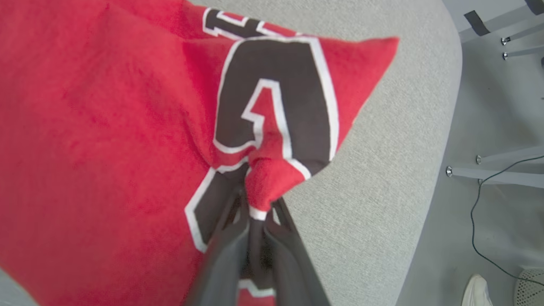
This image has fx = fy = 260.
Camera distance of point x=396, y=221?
It's roughly 289 millimetres from the lens.
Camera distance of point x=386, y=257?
It's roughly 282 millimetres from the lens.
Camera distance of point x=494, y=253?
It's roughly 1275 millimetres from the lens.
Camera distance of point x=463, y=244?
It's roughly 1168 millimetres from the lens.
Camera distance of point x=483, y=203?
It's roughly 1239 millimetres from the lens.
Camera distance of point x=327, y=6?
It's roughly 244 millimetres from the lens.
